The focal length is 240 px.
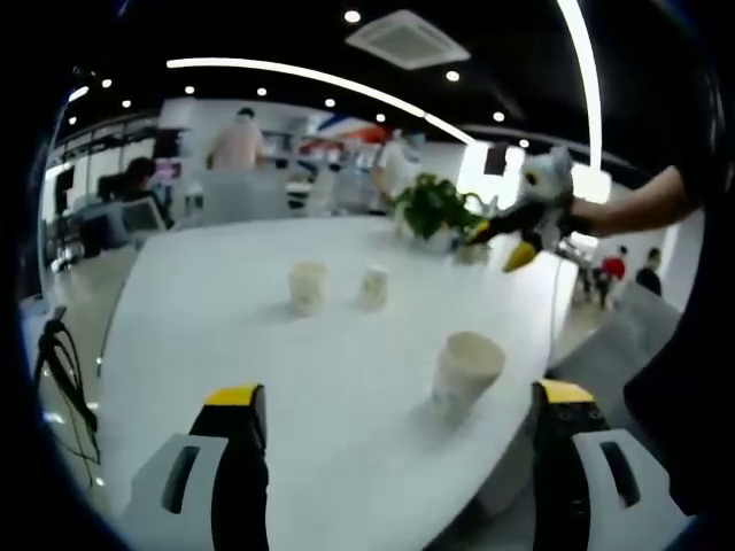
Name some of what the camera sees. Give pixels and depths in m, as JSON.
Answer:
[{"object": "white table", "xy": [230, 333], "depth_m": 0.336}, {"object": "potted green plant", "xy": [434, 207], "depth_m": 0.842}]

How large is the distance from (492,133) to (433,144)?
1.696 metres

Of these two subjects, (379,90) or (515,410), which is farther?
(379,90)

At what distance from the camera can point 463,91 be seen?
3.024 metres

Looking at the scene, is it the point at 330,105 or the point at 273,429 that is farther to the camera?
the point at 330,105

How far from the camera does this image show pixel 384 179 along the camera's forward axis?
1621 millimetres

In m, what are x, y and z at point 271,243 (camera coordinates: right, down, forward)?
(-0.413, -0.131, 0.754)

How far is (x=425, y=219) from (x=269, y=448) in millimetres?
853

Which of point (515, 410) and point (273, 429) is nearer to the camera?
point (273, 429)

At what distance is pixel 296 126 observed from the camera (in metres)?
4.141

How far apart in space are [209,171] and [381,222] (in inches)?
39.08

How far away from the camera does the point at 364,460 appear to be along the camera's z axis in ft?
0.686

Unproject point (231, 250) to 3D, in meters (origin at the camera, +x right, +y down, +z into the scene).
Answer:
(-0.508, -0.100, 0.645)

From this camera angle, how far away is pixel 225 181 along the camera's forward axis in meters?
0.851

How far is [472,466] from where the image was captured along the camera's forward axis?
21.2 centimetres

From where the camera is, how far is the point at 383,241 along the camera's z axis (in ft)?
3.280

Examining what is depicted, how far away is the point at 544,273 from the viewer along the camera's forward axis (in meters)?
1.071

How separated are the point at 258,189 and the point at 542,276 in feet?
4.693
